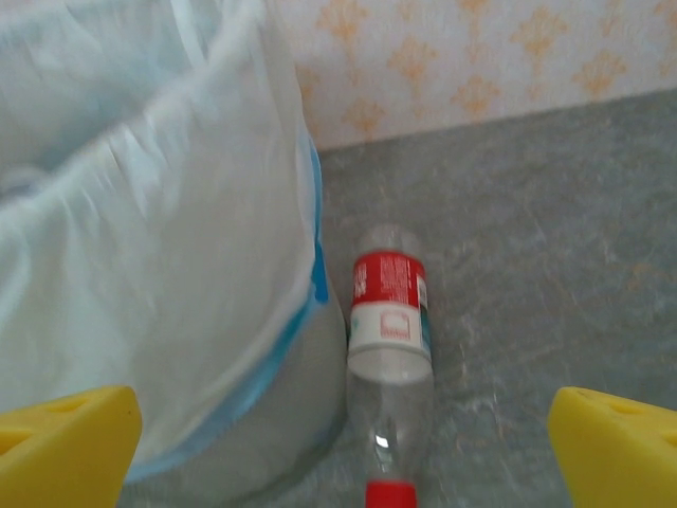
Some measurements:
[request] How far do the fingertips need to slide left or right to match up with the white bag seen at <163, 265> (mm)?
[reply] left 50 mm
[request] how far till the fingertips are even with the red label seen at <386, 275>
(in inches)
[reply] ~8.7 in
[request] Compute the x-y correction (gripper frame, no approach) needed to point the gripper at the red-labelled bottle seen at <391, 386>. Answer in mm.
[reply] right 34 mm / down 140 mm
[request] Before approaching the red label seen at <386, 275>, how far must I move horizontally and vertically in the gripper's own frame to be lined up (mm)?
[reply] right 35 mm / down 91 mm
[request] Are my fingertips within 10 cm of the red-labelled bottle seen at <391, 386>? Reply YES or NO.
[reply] NO
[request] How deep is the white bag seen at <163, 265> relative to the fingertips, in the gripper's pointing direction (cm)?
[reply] ~3.1 cm
